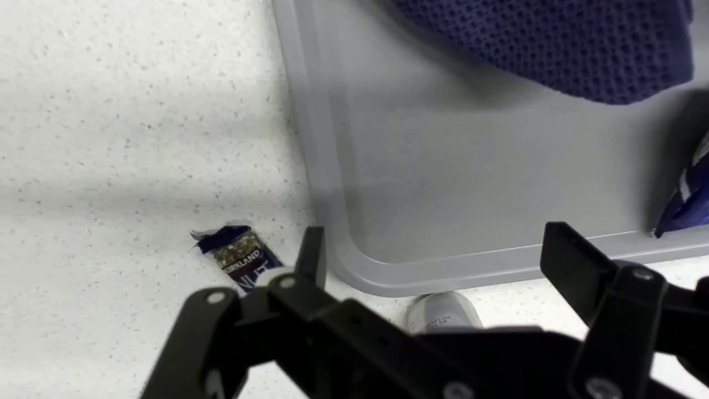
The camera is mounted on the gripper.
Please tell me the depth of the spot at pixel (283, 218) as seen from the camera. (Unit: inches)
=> Approx. 11.4 in
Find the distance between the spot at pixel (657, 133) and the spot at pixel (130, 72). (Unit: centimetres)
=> Approx. 34.0 cm
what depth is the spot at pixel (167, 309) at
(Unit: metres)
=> Approx. 0.319 m
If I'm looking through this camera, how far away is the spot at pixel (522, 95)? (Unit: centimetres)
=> Approx. 25.7 cm
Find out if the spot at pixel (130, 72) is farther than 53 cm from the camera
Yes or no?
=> No
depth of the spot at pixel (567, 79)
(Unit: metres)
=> Approx. 0.184 m
